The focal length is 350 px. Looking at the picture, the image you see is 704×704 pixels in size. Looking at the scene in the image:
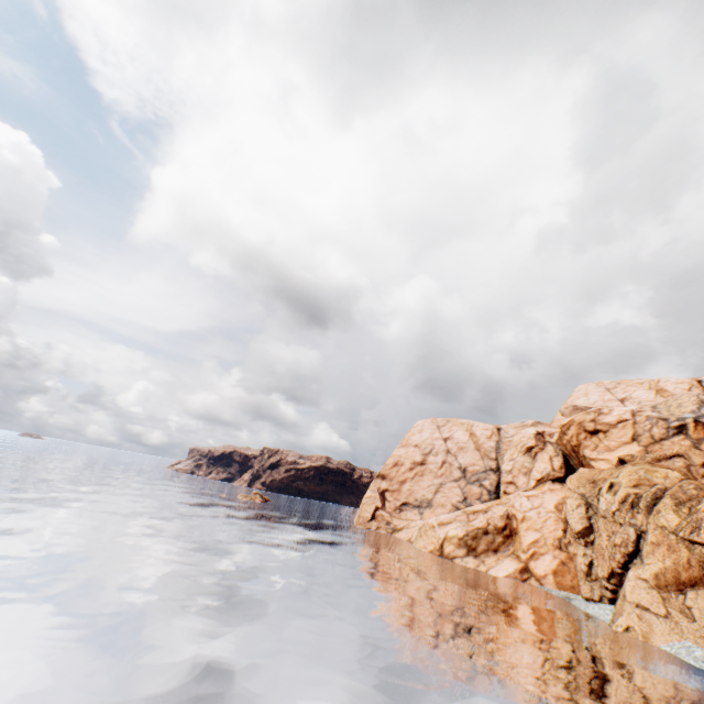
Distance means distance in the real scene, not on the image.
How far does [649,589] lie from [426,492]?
49678 millimetres

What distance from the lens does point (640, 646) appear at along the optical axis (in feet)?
86.1

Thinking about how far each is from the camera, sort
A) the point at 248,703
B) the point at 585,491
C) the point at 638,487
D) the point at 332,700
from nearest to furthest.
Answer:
the point at 248,703 → the point at 332,700 → the point at 638,487 → the point at 585,491

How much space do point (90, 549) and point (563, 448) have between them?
64.9 meters

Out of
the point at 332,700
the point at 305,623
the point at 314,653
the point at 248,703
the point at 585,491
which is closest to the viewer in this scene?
the point at 248,703

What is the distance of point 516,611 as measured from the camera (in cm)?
2975

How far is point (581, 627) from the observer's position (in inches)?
1117

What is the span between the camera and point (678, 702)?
18.1 metres

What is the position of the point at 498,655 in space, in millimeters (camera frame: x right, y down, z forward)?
(8363, 17259, 20047)

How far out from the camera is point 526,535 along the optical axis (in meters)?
48.3

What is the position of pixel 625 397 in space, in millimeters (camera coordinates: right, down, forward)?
(59019, 9856, 76000)

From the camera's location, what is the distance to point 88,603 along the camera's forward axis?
17.3m

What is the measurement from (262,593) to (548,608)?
87.8 ft

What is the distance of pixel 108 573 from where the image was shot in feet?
71.1

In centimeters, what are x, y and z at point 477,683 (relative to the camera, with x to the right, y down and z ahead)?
(584, 1538, 1633)

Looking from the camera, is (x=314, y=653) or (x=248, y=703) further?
(x=314, y=653)

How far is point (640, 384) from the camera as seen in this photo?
76.8 m

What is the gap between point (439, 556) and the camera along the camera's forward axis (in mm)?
50906

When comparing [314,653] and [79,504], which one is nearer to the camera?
[314,653]

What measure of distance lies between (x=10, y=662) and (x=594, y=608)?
43.9 m

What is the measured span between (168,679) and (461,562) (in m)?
44.6

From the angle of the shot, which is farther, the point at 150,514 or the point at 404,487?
the point at 404,487

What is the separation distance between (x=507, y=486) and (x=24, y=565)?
6283 centimetres
